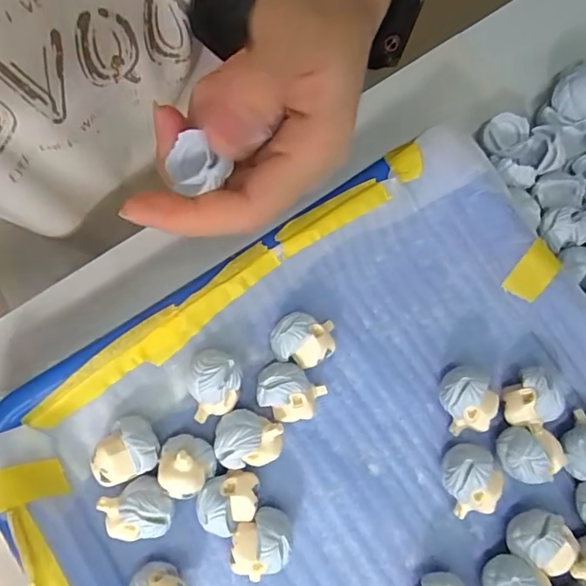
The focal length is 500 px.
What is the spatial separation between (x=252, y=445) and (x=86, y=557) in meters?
0.080

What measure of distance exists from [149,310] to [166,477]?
68 millimetres

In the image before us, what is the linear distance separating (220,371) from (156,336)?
1.22 inches

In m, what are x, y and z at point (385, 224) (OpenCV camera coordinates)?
(0.043, -0.032, 0.232)

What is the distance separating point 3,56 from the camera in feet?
0.664

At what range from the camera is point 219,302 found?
0.705ft

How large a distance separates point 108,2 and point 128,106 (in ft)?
0.217

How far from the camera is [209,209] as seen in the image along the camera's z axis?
0.162 metres

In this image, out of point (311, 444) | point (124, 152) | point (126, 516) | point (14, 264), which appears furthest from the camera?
point (14, 264)

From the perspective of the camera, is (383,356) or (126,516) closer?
(126,516)

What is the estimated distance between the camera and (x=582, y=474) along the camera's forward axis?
0.214m

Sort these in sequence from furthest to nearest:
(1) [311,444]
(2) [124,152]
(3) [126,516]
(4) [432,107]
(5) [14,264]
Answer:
1. (5) [14,264]
2. (2) [124,152]
3. (4) [432,107]
4. (1) [311,444]
5. (3) [126,516]

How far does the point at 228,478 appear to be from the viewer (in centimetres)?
20.8

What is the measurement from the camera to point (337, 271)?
0.238 m

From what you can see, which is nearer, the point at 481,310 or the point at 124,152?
the point at 481,310

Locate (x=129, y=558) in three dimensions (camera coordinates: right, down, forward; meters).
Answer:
(-0.071, 0.115, 0.216)

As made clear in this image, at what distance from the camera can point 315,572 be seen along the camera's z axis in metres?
0.216

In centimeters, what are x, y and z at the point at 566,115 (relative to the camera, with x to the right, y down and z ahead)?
(13.4, -8.7, 24.6)

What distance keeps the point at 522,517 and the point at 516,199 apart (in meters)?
0.140

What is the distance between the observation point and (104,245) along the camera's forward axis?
0.340 metres

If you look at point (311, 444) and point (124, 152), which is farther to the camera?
point (124, 152)

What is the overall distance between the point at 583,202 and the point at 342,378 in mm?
145

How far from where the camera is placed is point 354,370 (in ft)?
0.766
